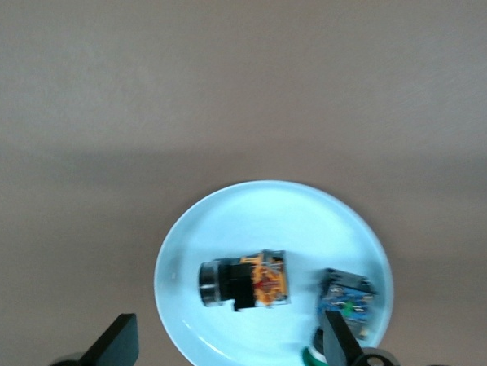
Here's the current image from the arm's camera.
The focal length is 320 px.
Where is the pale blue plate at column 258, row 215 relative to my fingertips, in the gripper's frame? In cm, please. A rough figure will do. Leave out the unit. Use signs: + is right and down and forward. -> [1, -4, 9]
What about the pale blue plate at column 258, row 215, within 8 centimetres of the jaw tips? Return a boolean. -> False
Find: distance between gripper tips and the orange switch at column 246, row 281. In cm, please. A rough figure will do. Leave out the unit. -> 7
